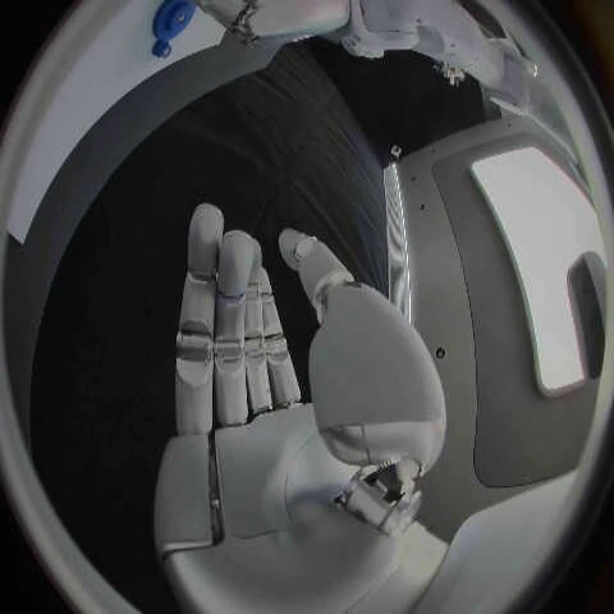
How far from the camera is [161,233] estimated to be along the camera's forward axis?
15.82 inches

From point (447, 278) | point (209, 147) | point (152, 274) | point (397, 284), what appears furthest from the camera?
point (397, 284)

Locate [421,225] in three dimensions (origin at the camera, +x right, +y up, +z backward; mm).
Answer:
(1297, 701, -1523)

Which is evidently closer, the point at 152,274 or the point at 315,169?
the point at 152,274

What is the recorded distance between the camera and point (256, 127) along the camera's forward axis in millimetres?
678

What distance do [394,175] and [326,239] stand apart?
2109mm

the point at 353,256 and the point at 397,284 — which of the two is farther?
the point at 397,284

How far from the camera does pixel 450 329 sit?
1046 millimetres

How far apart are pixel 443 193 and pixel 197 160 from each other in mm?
2205

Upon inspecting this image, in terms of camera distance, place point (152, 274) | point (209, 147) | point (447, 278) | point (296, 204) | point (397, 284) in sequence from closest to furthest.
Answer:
point (152, 274) < point (209, 147) < point (296, 204) < point (447, 278) < point (397, 284)

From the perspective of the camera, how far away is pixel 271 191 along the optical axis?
724mm

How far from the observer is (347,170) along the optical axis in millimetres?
1312

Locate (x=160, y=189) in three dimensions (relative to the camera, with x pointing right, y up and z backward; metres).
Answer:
(-0.457, 0.301, -0.392)

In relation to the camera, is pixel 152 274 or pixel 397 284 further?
pixel 397 284

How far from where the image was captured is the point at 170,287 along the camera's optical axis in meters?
0.42

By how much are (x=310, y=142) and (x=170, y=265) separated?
1079mm

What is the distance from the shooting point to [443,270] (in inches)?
47.89

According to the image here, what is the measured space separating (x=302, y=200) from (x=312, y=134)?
0.57 metres

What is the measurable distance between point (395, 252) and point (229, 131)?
5.888 ft

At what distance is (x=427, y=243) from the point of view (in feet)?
4.64

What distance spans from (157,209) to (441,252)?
196.6 centimetres

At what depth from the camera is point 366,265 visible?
1.32 meters

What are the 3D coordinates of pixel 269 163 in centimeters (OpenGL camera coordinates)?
(-16.1, 56.3, -72.2)
